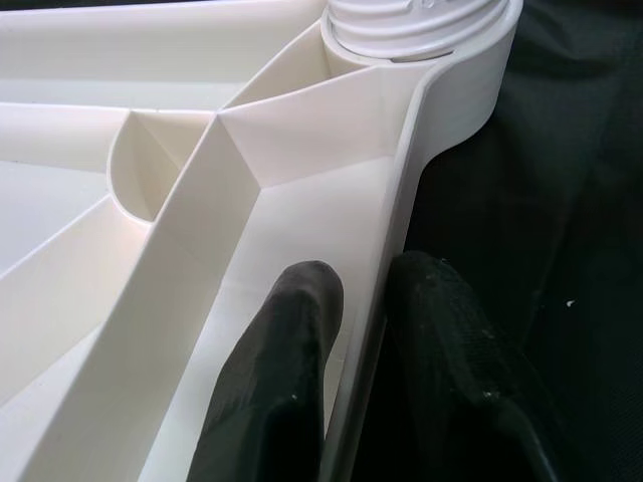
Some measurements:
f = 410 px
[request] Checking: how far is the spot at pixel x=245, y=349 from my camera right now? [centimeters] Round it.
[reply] 7 cm
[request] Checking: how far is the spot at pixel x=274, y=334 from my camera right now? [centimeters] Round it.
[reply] 6 cm
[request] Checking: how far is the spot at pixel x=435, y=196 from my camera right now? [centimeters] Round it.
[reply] 13 cm
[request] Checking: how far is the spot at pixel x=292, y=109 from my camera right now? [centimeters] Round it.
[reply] 13 cm
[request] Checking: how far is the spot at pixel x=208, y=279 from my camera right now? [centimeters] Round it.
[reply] 14 cm
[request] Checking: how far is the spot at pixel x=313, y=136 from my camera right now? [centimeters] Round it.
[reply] 14 cm
